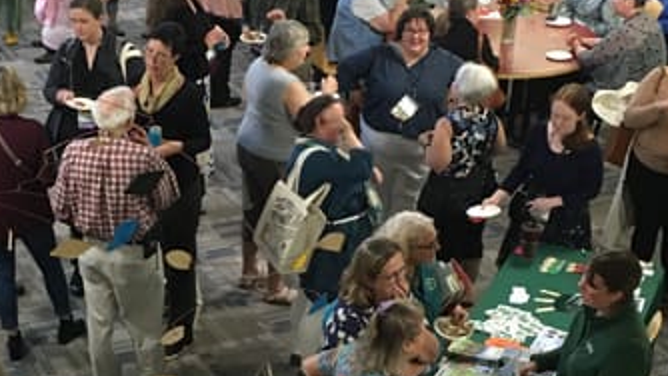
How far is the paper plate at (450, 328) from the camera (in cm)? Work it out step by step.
Edge pixels: (433, 326), (470, 330)
Physical size ≈ 13.3 cm
Apparent size = √((470 - 433)² + (330 - 326)²) = 37 px
Focal length ≈ 1270 px
Depth = focal length · physical size / apparent size = 1270 · 13.3 / 37 = 456.5 cm
